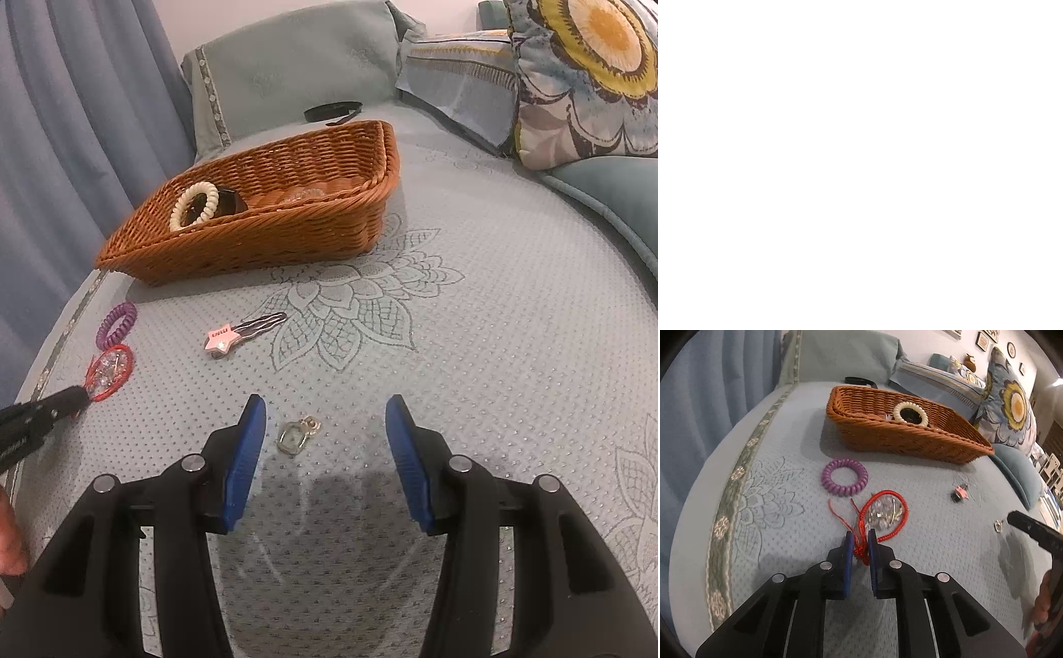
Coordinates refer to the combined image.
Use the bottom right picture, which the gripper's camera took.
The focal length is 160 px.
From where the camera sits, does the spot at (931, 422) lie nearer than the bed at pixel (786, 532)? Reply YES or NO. NO.
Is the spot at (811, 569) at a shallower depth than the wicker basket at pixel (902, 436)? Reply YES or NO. YES.
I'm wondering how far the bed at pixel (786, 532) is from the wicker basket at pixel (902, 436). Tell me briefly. The distance is about 16.8 cm.
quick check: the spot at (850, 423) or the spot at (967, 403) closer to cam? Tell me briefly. The spot at (850, 423) is closer to the camera.
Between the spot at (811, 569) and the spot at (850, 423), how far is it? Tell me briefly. It's about 14.2 cm.
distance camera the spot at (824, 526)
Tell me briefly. 13.6 cm from the camera.
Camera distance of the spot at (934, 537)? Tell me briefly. It's 14.1 cm away.
